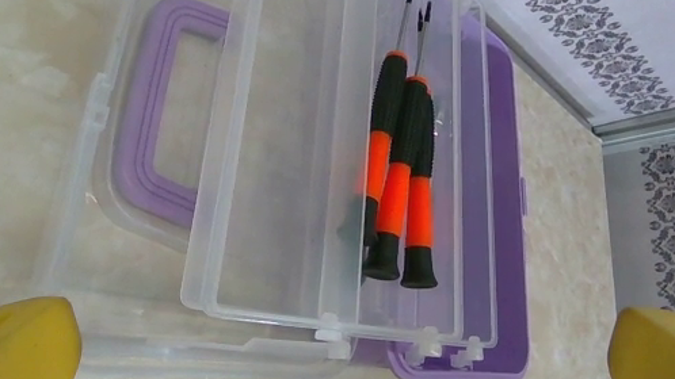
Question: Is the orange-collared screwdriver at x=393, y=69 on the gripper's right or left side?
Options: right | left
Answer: right

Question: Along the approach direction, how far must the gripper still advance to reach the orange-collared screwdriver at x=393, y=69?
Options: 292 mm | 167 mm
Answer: 167 mm

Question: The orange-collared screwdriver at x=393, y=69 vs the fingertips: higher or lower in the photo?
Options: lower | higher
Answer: higher

